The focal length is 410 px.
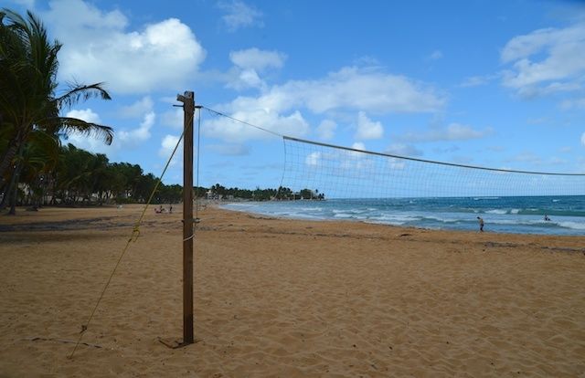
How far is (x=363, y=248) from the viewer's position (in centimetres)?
999

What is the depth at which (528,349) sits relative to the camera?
3.65 meters

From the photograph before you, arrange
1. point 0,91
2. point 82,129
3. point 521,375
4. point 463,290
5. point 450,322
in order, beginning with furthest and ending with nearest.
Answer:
point 82,129
point 0,91
point 463,290
point 450,322
point 521,375

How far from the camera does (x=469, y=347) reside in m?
3.65

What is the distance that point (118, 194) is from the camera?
62.3 m

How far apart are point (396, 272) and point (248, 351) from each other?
4099 millimetres

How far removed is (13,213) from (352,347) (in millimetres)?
24778

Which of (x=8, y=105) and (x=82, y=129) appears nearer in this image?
(x=8, y=105)

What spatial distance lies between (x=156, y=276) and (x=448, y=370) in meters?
4.47

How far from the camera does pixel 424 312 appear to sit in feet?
15.3

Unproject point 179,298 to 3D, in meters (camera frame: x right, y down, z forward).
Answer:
(-1.40, 1.35, 5.02)

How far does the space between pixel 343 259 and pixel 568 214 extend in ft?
94.6

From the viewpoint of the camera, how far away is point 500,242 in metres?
11.8

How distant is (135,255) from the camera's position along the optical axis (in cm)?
802

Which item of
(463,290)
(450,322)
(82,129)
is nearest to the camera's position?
(450,322)

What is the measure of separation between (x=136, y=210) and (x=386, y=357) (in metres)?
35.4

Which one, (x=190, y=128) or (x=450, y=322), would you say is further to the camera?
(x=450, y=322)

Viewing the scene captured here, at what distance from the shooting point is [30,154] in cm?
2008

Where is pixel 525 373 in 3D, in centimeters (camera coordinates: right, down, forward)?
(181, 144, 316)

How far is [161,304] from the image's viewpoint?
4730 millimetres

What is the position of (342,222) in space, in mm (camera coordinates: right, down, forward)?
(2670, 1788, 21719)

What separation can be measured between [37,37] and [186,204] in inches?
368

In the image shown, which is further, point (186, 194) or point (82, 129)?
point (82, 129)
